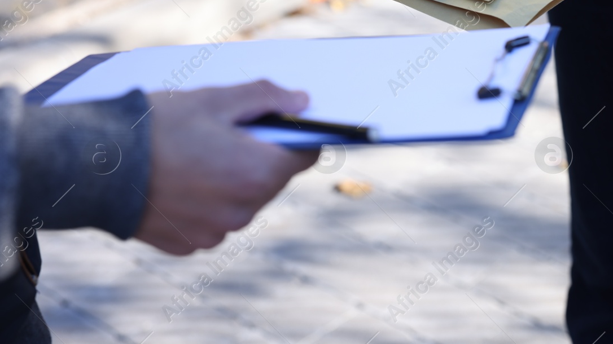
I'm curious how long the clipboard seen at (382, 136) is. 30 centimetres
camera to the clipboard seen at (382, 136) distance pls 69 centimetres
